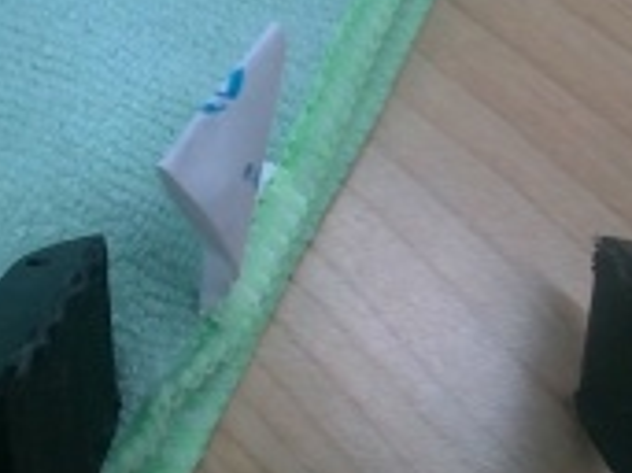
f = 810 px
Operator: please estimate depth for point (83,145)
In meters, please.
Robot: 0.101 meters.
Operator: what is distance between the stitched corner hem at (234,338) and point (164,456)
In meters, please.
Robot: 0.017 meters.
Operator: Depth of the stitched corner hem at (234,338) from the viewer, in meters?
Robot: 0.105 meters.
Operator: What depth would a depth sensor at the camera report for point (64,330), in meters?
Robot: 0.074 meters.
Operator: Where along the depth axis is point (437,271), counting from the camera, in meters?
Robot: 0.114 meters.
Operator: Length of the straight line joining point (382,423) and point (83,145), in meters?
Robot: 0.053 meters.
